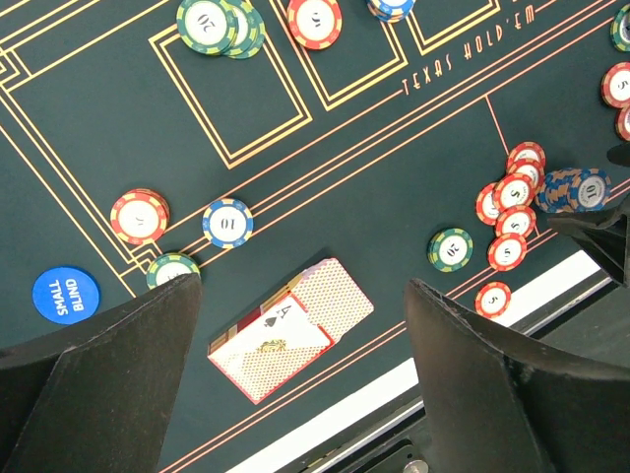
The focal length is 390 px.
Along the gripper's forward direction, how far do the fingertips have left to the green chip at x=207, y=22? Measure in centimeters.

20.5 cm in the pointing direction.

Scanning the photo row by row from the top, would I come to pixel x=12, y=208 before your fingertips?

Yes.

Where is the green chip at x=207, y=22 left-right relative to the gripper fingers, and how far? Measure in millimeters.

Probably 72 mm left.

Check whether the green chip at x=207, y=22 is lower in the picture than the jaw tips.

No.

